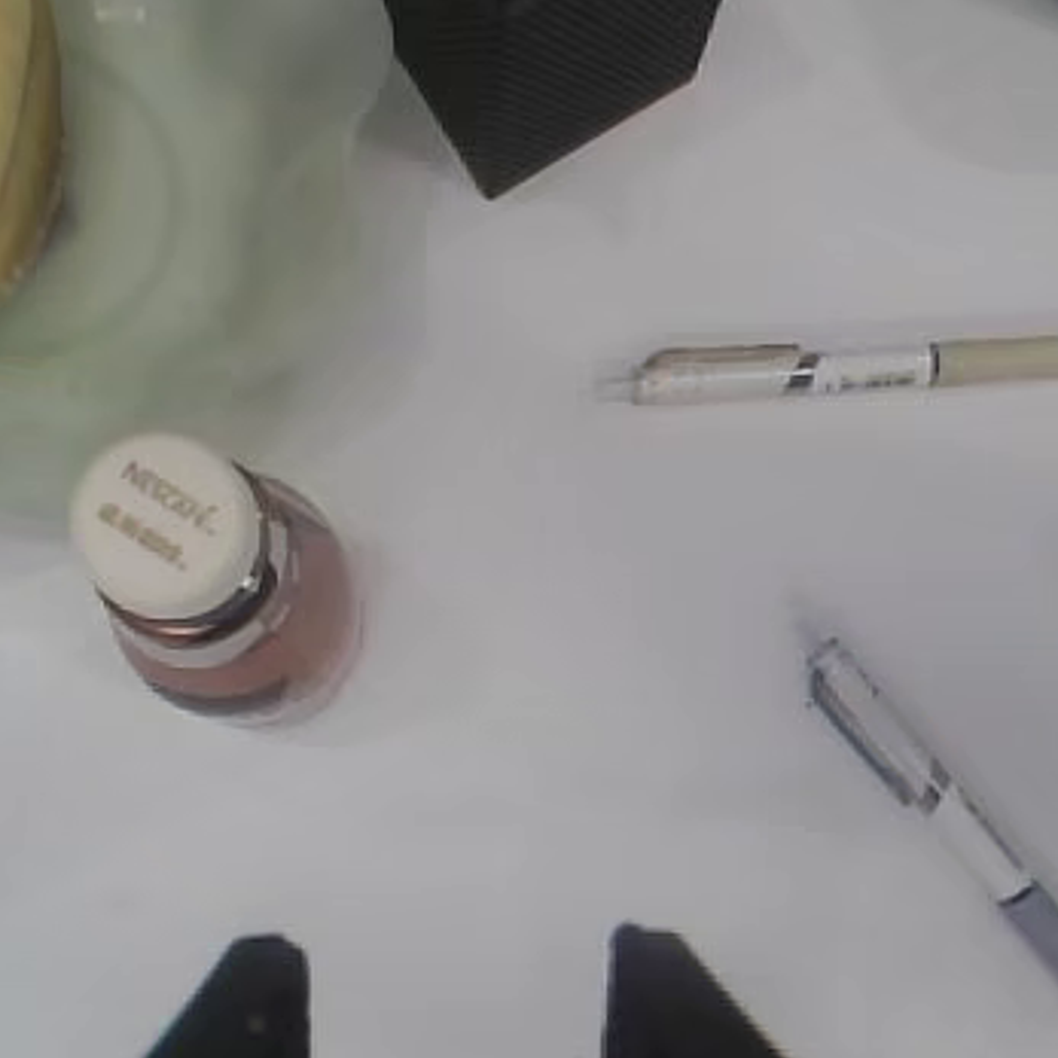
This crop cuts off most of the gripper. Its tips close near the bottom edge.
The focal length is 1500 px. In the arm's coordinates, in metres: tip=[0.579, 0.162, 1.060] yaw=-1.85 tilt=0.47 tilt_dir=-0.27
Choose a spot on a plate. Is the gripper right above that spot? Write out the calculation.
Plate: at (221, 89)
Where the gripper would land: (443, 870)
Offset right in the picture ≈ -0.064 m
Offset up in the picture ≈ 0.220 m
Picture right, in the arm's axes = (cos(yaw), sin(yaw)) = (cos(-1.85), sin(-1.85)) = (-0.276, -0.961)
Picture up, in the arm's axes = (-sin(yaw), cos(yaw)) = (0.961, -0.276)
Move = offset right × picture right + offset up × picture up = -0.064 × (-0.276, -0.961) + 0.220 × (0.961, -0.276) = (0.229, 0.001) m
New position = tip + move = (0.579, 0.162) + (0.229, 0.001) = (0.808, 0.163) m
Length of the move = √(0.229² + 0.001²) = 0.229 m
Lined up (within 0.02 m)? 0.229 ≥ 0.02, so no
